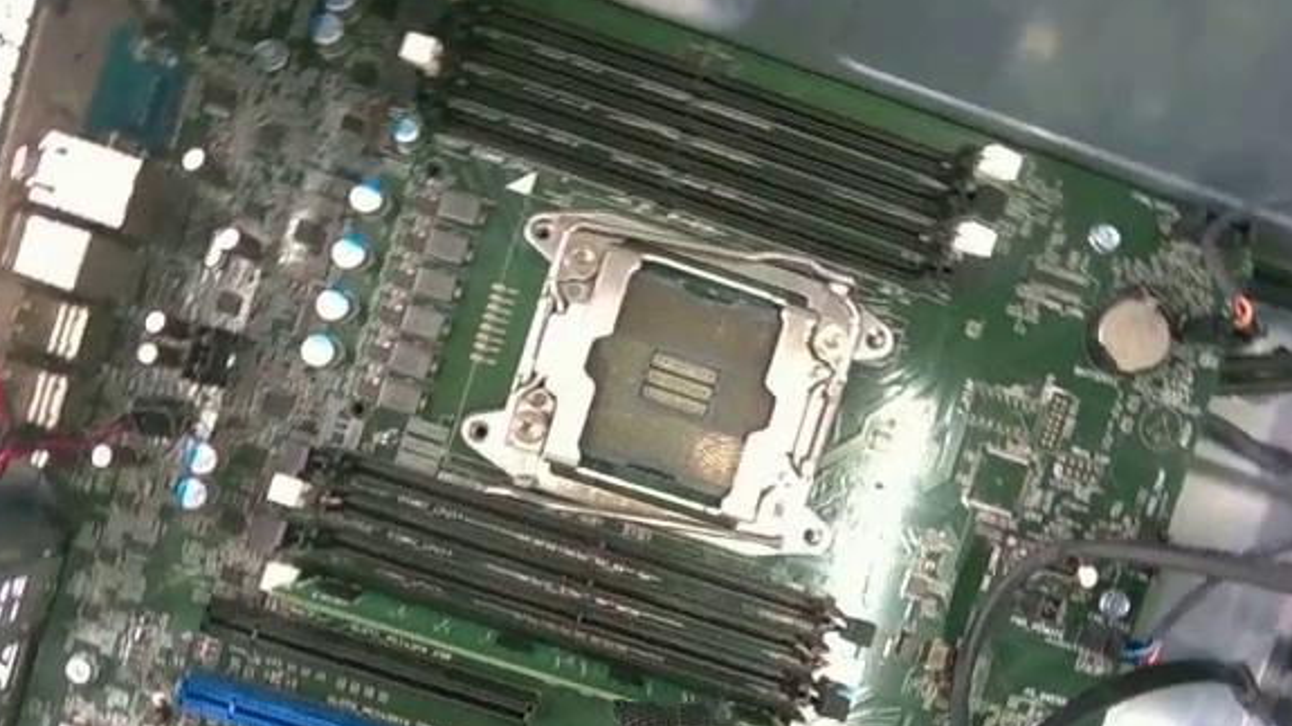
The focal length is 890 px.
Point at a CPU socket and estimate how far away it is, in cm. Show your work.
Pixel: (684, 365)
Opposite edges: (526, 342), (833, 420)
Span in the image = √((833 − 526)² + (420 − 342)²) = 317 px
Actual span ≈ 8.4 cm
Depth = focal length × actual span / span in the image = 890 × 8.4 / 317 = 23.6 cm
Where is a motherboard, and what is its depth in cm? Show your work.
Pixel: (578, 358)
Opposite edges: (96, 445), (1083, 537)
Span in the image = √((1083 − 96)² + (537 − 445)²) = 991 px
Actual span ≈ 26.3 cm
Depth = focal length × actual span / span in the image = 890 × 26.3 / 991 = 23.6 cm
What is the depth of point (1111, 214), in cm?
24.3
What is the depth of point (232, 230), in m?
0.222
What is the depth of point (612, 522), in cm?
23.8
